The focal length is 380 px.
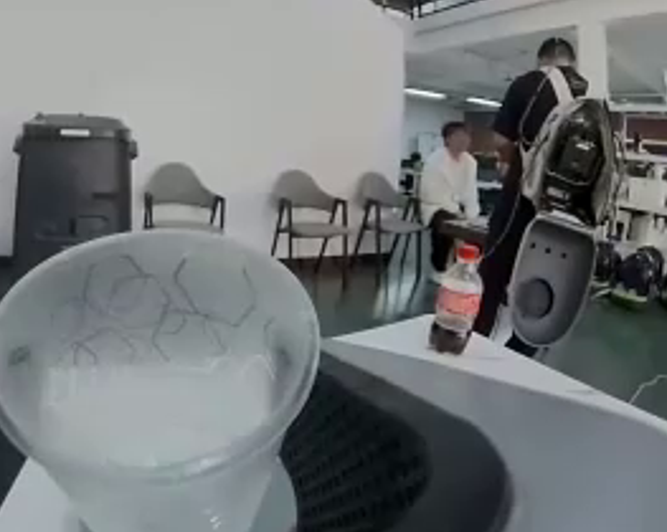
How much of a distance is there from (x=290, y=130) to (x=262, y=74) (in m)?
0.459

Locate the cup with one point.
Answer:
[150,378]

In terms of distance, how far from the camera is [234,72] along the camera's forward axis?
232.4 centimetres

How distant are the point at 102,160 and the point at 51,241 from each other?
1.487 feet

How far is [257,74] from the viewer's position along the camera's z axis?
2431 millimetres

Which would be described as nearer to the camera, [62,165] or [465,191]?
[62,165]

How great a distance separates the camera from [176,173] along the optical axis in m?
2.280

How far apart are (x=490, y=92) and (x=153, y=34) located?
6792 millimetres

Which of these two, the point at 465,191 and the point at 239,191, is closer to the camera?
the point at 239,191

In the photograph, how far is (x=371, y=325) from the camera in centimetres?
244.7

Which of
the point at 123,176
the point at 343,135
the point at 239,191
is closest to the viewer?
the point at 123,176

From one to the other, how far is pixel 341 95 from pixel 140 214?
1.787m

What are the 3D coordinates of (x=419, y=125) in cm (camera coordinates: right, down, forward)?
(186.6, -270.8, 793.1)

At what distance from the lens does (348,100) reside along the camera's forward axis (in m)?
2.954

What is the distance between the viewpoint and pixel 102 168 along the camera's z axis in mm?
1430

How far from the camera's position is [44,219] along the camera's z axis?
135.6 centimetres

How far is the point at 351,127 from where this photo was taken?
304.0cm

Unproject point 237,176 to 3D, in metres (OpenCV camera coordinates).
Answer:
(-0.635, -0.606, 2.573)
